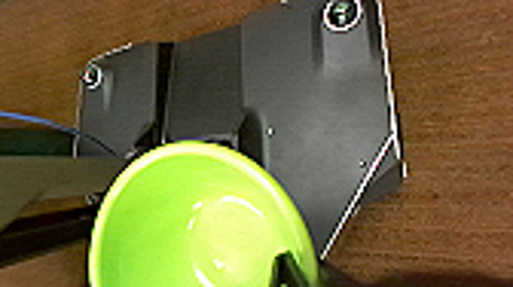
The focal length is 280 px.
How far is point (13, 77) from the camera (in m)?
1.11
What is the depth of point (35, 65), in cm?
106.6
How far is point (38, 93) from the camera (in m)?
1.05
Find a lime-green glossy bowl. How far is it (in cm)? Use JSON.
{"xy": [200, 218], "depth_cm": 17.1}
